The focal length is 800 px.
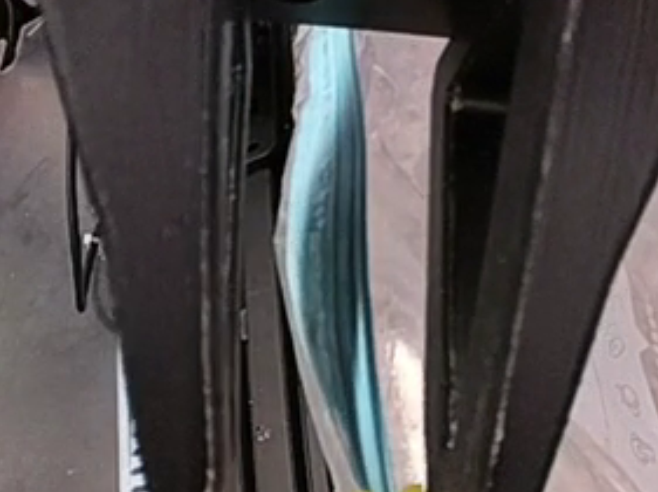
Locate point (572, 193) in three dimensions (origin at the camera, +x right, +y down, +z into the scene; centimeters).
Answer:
(1.9, -0.4, 6.0)

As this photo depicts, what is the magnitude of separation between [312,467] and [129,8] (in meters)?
0.344

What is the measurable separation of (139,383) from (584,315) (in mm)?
36

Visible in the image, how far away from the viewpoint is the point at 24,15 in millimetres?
722

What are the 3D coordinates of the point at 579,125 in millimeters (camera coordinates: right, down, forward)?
(19, -9, 59)

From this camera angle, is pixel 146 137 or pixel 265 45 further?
pixel 265 45

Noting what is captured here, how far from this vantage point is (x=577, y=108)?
58 mm

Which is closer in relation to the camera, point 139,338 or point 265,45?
point 139,338

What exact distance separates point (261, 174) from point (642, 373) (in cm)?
25.3

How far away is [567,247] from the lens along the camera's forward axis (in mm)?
61

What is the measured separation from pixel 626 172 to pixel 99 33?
0.041 meters

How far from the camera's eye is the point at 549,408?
0.064m

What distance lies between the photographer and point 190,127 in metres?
0.058

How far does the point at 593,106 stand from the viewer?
58 millimetres

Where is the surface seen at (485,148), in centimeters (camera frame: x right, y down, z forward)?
(1.9, -1.2, 9.4)

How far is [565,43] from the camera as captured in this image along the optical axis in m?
0.057

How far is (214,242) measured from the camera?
0.060m

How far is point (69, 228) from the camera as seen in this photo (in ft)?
1.739

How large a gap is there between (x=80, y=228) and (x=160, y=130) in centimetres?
50.0
